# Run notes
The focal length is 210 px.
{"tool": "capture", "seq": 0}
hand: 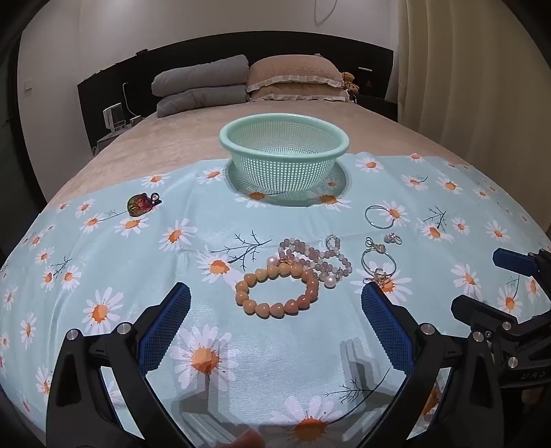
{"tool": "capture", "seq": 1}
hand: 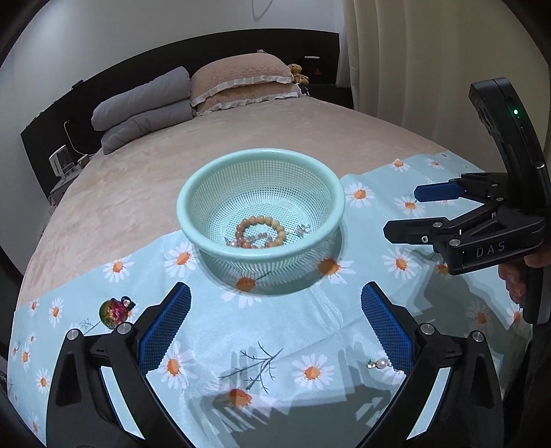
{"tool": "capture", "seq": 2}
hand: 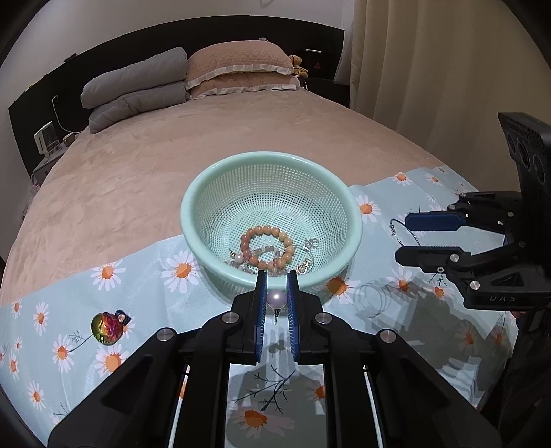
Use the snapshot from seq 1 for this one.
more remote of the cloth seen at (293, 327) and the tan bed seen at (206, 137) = the tan bed
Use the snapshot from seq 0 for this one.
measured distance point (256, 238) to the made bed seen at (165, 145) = 50.5 cm
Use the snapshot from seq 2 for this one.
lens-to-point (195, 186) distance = 23.9 cm
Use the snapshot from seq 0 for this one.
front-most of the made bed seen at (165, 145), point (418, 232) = point (418, 232)
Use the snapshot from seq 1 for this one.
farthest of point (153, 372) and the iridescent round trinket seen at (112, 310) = the iridescent round trinket seen at (112, 310)
